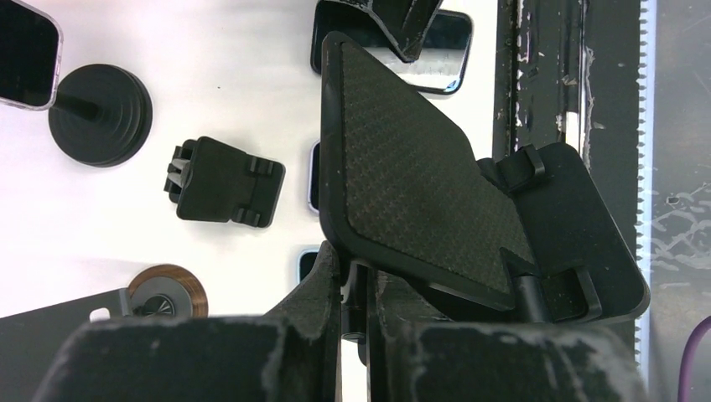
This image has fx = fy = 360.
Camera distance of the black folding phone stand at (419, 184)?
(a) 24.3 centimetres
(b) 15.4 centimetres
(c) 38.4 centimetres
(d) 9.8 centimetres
d

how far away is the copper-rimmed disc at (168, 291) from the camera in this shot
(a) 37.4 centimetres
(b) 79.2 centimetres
a

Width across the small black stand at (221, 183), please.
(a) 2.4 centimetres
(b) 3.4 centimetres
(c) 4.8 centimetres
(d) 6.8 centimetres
d

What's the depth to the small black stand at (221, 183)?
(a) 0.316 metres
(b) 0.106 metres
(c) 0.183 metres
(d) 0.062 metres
a

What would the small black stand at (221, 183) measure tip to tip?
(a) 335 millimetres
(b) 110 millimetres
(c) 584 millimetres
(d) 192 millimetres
b

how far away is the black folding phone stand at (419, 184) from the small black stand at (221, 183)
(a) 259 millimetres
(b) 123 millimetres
a

